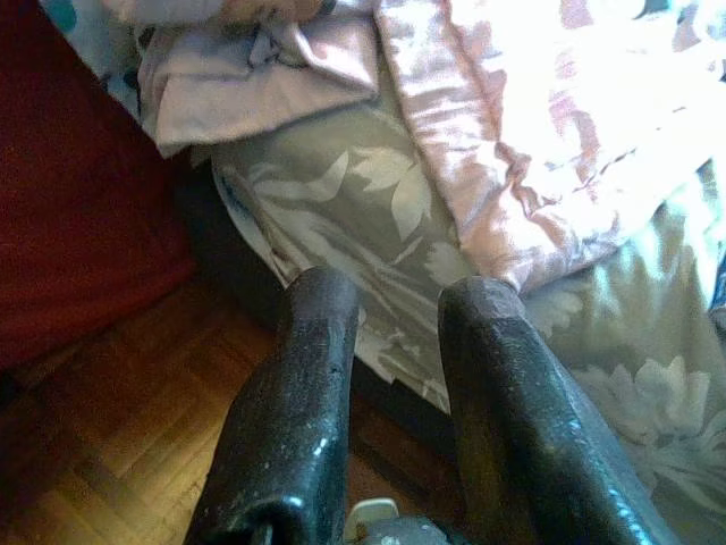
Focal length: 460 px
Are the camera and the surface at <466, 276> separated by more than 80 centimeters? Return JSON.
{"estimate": false}
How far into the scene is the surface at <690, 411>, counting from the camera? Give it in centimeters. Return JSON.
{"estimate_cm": 28.8}
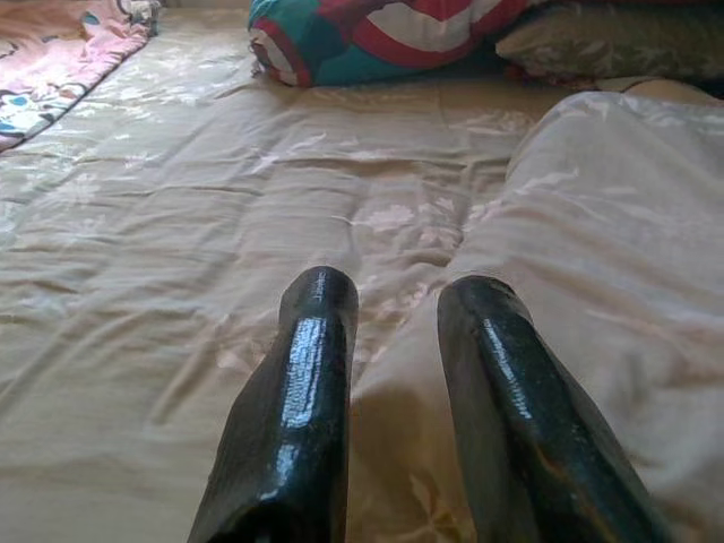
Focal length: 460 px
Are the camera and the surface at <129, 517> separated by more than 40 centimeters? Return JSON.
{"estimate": false}
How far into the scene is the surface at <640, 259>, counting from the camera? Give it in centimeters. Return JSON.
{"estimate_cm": 33.5}
